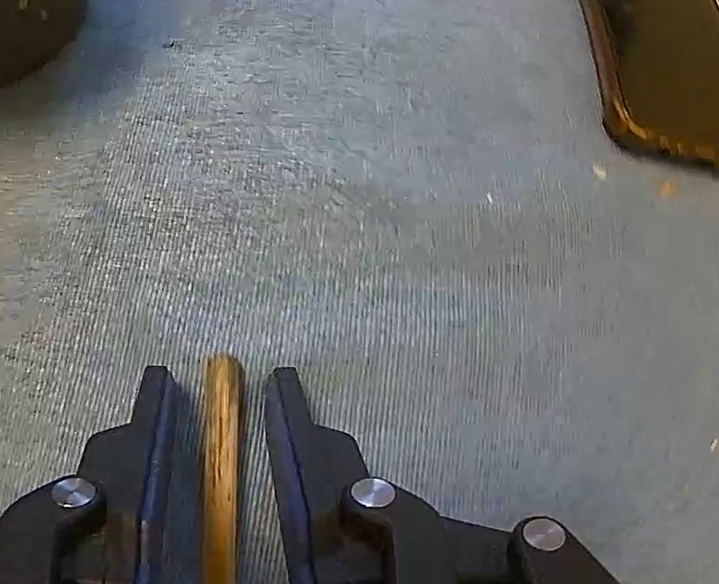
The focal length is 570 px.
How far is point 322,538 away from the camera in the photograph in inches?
2.92

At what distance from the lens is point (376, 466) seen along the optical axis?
12.8 cm

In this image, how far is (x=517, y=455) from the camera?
0.134m

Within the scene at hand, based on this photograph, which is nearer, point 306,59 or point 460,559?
point 460,559

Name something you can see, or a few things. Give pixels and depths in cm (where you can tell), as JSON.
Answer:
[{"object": "single chopstick", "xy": [221, 521], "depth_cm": 11.5}, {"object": "pale blue-grey towel", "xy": [364, 171], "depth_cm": 15.4}, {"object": "tabletop", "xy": [701, 306]}, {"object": "black phone", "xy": [658, 33], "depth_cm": 18.4}]

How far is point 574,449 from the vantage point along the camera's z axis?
13.7 cm

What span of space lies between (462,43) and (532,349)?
0.102 metres

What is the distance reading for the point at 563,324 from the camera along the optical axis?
5.82 inches

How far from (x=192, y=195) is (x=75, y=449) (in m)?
0.072

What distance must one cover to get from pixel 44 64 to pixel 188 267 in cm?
9.0

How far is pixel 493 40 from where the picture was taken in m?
0.179

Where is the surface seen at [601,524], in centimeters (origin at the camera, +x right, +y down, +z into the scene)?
(6.7, 6.1, 13.1)

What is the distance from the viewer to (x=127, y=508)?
2.87 inches

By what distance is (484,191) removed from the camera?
0.516 feet

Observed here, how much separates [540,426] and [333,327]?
6.0cm

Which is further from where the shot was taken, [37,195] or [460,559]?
[37,195]

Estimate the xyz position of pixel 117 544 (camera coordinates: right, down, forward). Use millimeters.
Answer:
(-31, 36, 67)

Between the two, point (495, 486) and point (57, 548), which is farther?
point (495, 486)
